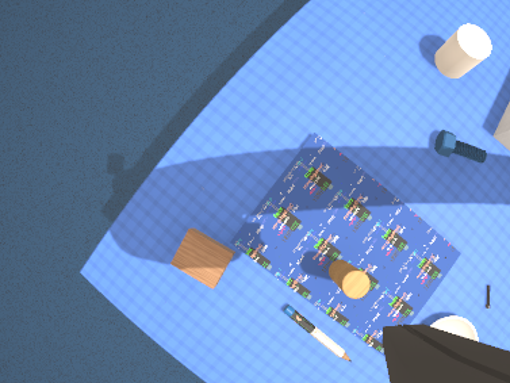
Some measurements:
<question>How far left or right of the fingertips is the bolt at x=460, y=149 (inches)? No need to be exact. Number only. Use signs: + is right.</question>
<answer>+5</answer>
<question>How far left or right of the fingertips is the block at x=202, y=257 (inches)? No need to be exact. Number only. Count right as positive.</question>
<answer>-5</answer>
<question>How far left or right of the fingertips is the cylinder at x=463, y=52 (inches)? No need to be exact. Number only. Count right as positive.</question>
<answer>+5</answer>
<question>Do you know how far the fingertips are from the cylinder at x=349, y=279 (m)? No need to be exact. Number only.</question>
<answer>0.13</answer>
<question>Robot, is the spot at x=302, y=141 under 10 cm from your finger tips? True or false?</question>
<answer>false</answer>
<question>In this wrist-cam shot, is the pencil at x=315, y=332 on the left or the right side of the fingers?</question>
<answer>left</answer>
